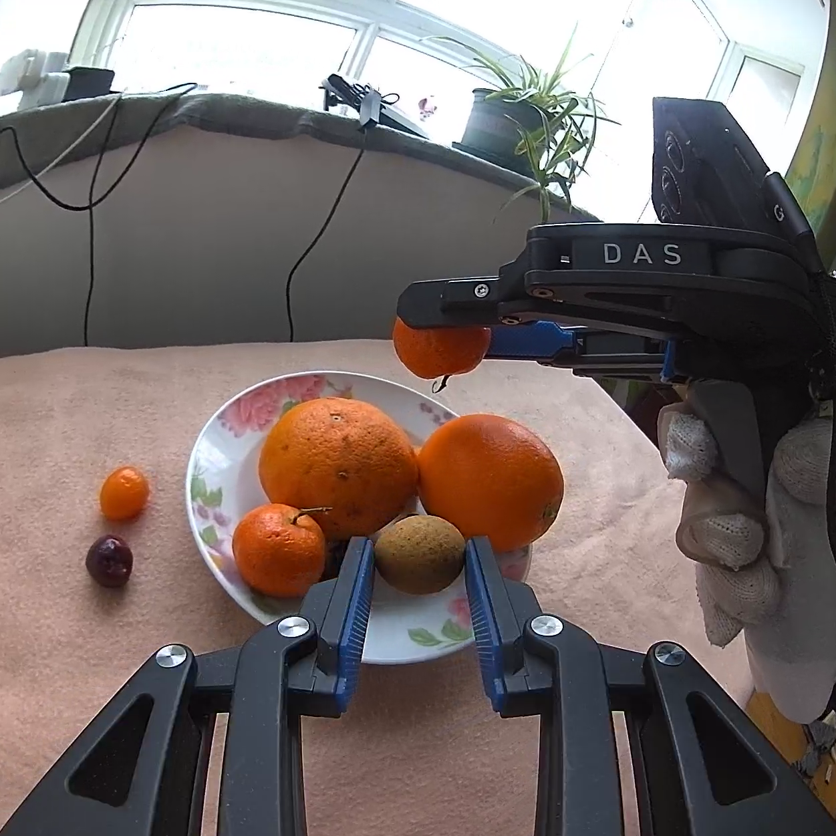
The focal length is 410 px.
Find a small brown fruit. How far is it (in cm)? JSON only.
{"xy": [422, 548], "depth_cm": 11.2}
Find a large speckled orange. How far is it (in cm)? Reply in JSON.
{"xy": [336, 452], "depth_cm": 16.6}
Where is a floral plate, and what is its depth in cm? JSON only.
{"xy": [407, 627], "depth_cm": 15.9}
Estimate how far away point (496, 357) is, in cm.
18.3
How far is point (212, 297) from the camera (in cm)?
37.5
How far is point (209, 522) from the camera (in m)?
0.154
